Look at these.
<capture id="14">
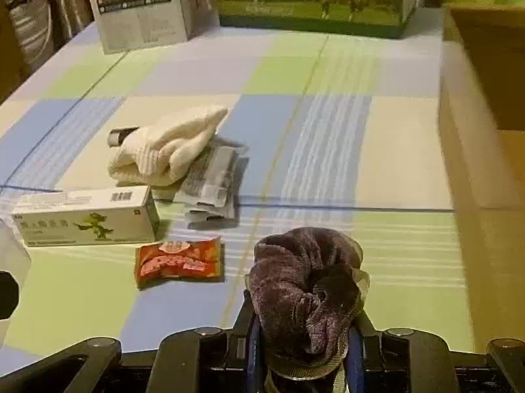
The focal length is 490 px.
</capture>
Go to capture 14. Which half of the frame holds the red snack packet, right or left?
Left
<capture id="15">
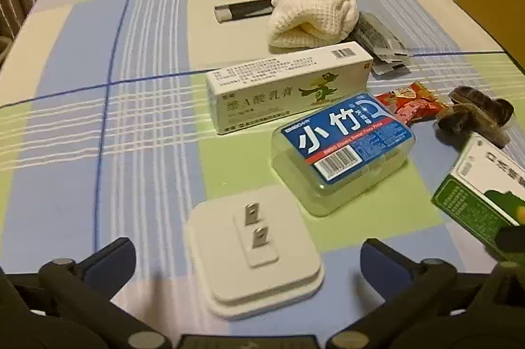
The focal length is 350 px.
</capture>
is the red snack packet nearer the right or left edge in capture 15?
Right
